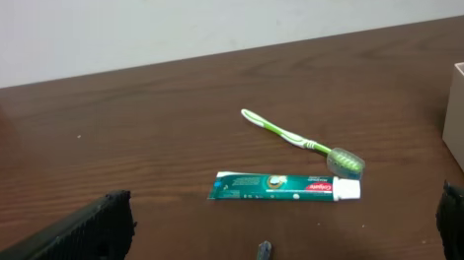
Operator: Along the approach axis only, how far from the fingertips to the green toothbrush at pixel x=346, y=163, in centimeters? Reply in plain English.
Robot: The remaining forward travel before the fingers are even with the green toothbrush at pixel x=346, y=163 is 17.4 centimeters.
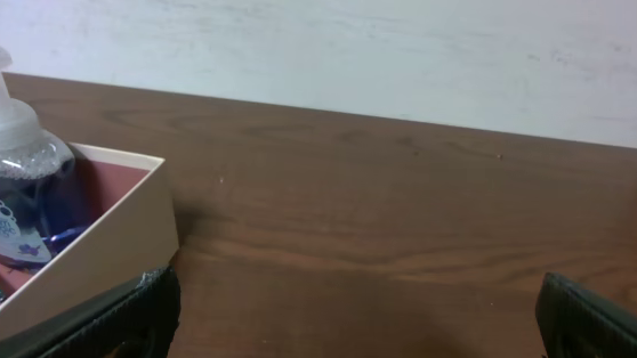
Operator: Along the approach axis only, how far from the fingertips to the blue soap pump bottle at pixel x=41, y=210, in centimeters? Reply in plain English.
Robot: The remaining forward travel before the fingers are even with the blue soap pump bottle at pixel x=41, y=210 is 13.6 centimeters.
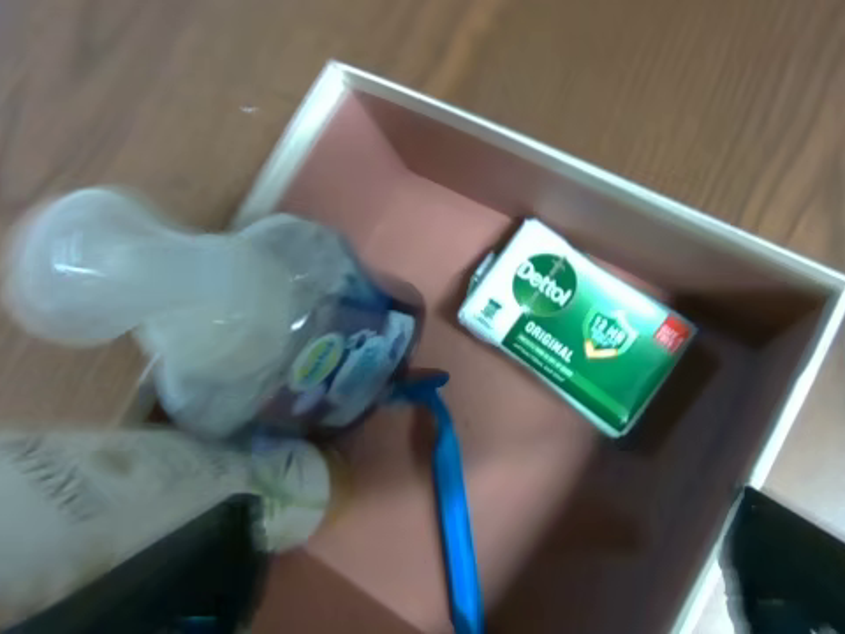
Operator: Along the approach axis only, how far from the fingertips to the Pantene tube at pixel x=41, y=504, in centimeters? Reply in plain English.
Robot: The remaining forward travel before the fingers are even with the Pantene tube at pixel x=41, y=504 is 2.7 centimeters.
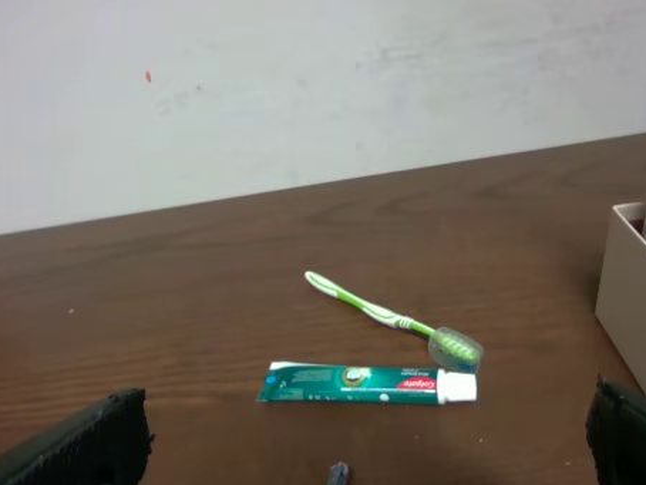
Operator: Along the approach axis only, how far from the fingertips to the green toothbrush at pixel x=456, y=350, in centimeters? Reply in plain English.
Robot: The remaining forward travel before the fingers are even with the green toothbrush at pixel x=456, y=350 is 17.4 centimeters.
